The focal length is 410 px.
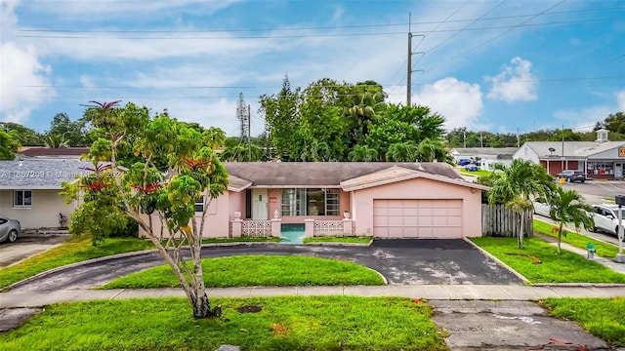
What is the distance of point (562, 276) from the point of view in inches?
522

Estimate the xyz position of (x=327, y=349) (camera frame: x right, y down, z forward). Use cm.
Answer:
(31, 354, 834)

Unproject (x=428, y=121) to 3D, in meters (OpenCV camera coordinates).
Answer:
(12.60, -5.90, 44.69)

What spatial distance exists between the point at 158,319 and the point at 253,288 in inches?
126

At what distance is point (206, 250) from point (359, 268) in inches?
285

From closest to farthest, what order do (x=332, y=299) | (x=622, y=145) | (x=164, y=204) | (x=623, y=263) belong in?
(x=164, y=204), (x=332, y=299), (x=623, y=263), (x=622, y=145)

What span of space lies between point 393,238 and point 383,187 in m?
2.53

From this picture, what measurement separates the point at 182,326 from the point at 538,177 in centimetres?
1498

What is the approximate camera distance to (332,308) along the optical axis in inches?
413

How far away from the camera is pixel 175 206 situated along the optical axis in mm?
8938

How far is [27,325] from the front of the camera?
9.80 meters

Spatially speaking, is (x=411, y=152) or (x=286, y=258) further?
(x=411, y=152)

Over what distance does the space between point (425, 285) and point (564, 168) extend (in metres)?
56.0

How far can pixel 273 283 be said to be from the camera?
12664mm

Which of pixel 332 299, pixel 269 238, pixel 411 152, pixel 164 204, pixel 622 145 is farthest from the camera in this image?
pixel 622 145

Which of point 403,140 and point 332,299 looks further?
point 403,140

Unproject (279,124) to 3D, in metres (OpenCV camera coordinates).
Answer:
(-3.70, -5.79, 46.38)

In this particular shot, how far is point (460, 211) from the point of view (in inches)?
790

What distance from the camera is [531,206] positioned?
17.1 m

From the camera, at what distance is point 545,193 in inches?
651

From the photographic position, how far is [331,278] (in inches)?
513

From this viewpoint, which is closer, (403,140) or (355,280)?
(355,280)

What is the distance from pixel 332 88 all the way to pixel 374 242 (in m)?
33.3
